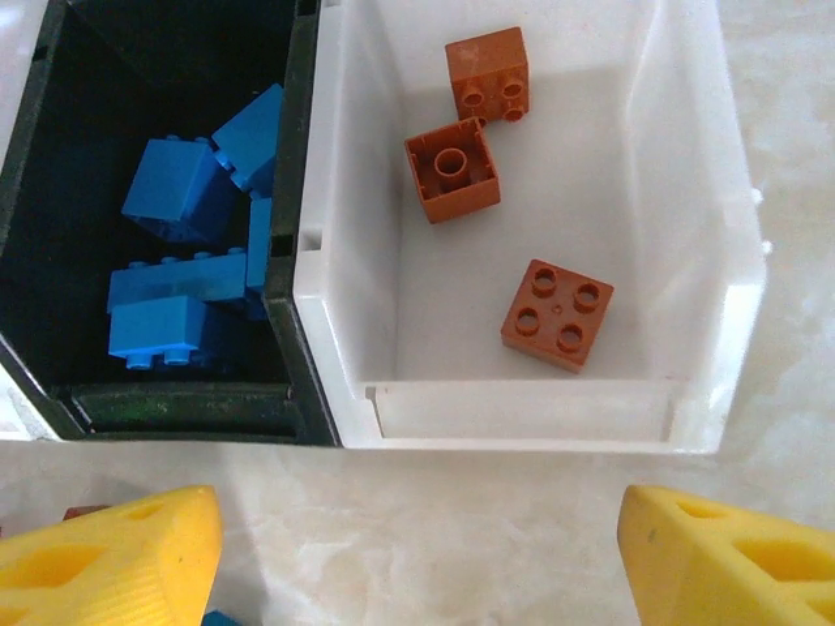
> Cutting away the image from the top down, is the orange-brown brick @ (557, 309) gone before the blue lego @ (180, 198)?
No
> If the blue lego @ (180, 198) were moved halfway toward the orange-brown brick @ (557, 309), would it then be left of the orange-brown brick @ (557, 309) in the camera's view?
Yes
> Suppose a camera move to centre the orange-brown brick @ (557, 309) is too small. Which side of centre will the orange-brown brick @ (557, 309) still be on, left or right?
Right
